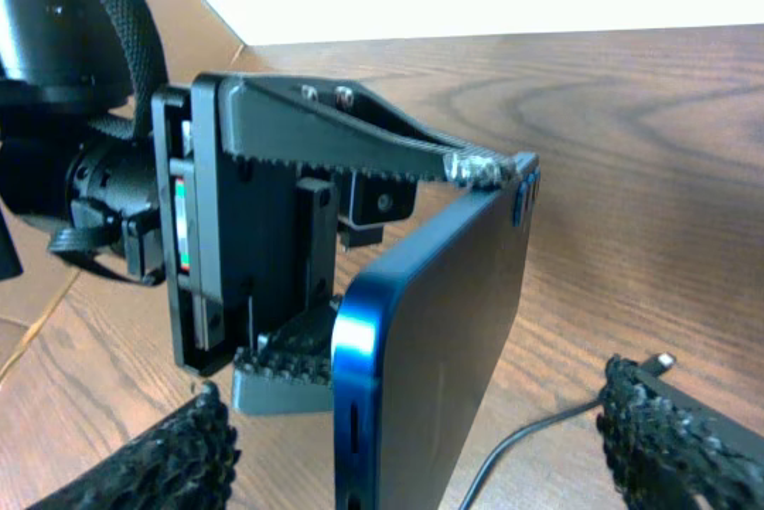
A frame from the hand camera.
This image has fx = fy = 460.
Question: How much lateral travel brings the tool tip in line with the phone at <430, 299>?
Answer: Probably 0.2 inches to the right.

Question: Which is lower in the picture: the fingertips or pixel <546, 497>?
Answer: Pixel <546, 497> is lower in the picture.

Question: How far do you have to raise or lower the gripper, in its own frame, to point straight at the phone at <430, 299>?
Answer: A correction of 1.3 inches up.

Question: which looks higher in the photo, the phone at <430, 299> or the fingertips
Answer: The phone at <430, 299> is higher in the photo.

